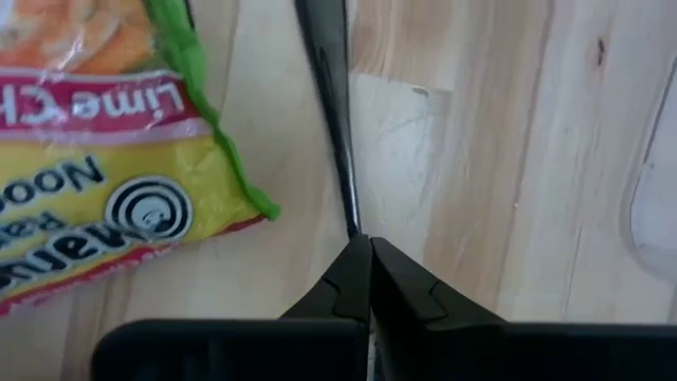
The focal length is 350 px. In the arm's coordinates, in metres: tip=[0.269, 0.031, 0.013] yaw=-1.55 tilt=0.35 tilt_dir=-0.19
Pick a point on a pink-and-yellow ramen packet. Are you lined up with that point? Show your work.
Pink-and-yellow ramen packet: at (95, 159)
Spot straight below the gripper: (359, 236)
Offset right in the picture: about -0.078 m
Offset up in the picture: about 0.028 m
Picture right, in the arm's axes = (cos(yaw), sin(yaw)) = (cos(-1.55), sin(-1.55)) = (0.021, -1.000)
Picture up, in the arm's axes = (-sin(yaw), cos(yaw)) = (1.000, 0.021)
Move = offset right * picture right + offset up * picture up = -0.078 * (0.021, -1.000) + 0.028 * (1.000, 0.021) = (0.026, 0.079) m
New position = tip + move = (0.269, 0.031) + (0.026, 0.079) = (0.295, 0.110) m
Length of the move = sqrt(0.026^2 + 0.079^2) = 0.083 m
Lined up (within 0.02 m)? 0.083 >= 0.02, so no
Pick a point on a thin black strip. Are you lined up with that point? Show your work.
Thin black strip: at (351, 216)
Spot straight below the gripper: (359, 236)
Offset right in the picture: about -0.003 m
Offset up in the picture: about 0.009 m
Picture right, in the arm's axes = (cos(yaw), sin(yaw)) = (cos(-1.55), sin(-1.55)) = (0.021, -1.000)
Picture up, in the arm's axes = (-sin(yaw), cos(yaw)) = (1.000, 0.021)
Move = offset right * picture right + offset up * picture up = -0.003 * (0.021, -1.000) + 0.009 * (1.000, 0.021) = (0.009, 0.003) m
New position = tip + move = (0.269, 0.031) + (0.009, 0.003) = (0.278, 0.034) m
Length of the move = sqrt(0.009^2 + 0.003^2) = 0.009 m
Lined up (within 0.02 m)? 0.009 < 0.02, so yes
